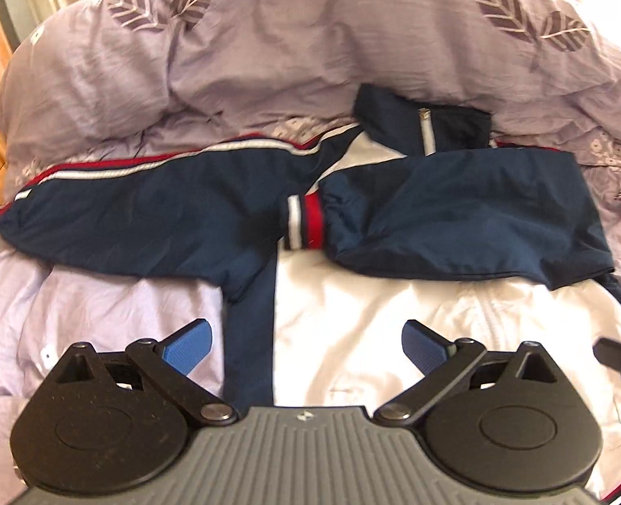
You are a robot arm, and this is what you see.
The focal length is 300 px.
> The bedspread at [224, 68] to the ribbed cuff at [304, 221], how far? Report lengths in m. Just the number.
0.229
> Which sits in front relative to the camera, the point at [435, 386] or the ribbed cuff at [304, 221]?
point at [435, 386]
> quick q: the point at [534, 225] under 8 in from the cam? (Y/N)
N
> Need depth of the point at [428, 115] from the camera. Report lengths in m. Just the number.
0.353
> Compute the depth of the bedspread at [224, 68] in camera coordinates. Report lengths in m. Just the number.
0.323
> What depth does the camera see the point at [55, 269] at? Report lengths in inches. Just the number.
10.8
